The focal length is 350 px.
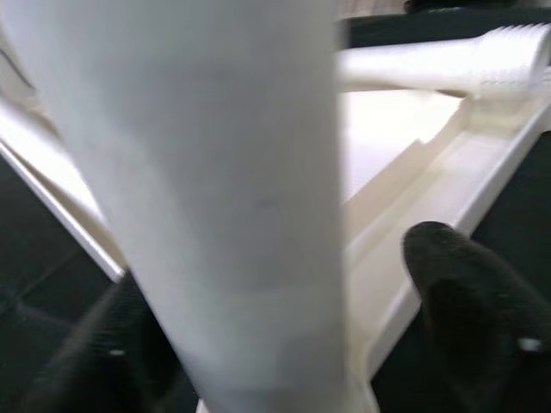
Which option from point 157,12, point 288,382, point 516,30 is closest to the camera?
point 157,12

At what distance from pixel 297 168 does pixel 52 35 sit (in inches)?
1.41

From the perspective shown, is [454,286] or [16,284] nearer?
[454,286]

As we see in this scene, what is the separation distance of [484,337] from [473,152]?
0.172 m

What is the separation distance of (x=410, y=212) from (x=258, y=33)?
0.515 ft

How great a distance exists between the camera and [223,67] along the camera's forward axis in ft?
0.143

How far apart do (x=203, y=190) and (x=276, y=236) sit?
14 mm

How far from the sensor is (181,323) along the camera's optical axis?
0.058 metres

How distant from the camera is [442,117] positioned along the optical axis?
21.7 cm

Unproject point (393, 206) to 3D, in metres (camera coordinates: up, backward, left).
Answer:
(-0.002, -0.185, -0.063)

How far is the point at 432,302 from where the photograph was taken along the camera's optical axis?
0.262ft

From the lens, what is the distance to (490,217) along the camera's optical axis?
18.4cm

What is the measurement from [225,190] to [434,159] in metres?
0.191

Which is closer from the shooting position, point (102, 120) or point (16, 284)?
point (102, 120)

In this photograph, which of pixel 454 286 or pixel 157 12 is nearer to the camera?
pixel 157 12

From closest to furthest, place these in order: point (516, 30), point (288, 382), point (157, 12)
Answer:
1. point (157, 12)
2. point (288, 382)
3. point (516, 30)

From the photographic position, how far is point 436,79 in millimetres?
217

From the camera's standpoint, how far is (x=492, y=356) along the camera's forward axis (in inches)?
2.47

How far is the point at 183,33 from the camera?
0.040 m

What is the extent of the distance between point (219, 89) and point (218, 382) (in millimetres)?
50

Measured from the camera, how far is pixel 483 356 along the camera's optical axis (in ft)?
0.212

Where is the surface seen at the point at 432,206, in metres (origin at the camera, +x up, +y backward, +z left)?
(-0.002, -0.182, -0.082)

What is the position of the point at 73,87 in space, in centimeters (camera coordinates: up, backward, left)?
(1.5, -4.6, 2.7)
